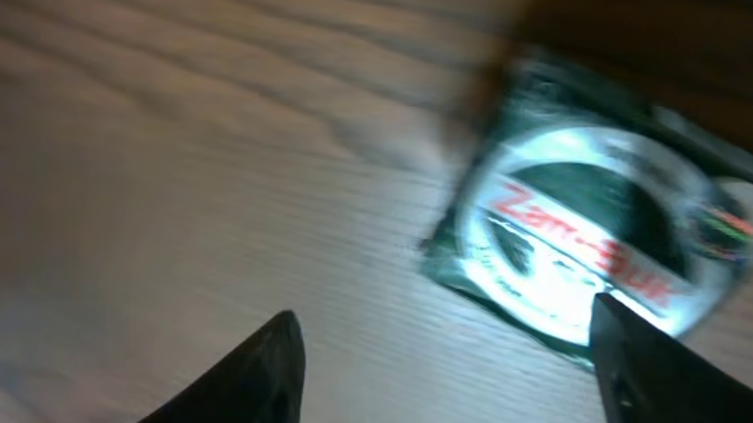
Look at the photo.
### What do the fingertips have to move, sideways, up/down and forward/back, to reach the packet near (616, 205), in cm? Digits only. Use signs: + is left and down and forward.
-3.8, -2.8, +0.9

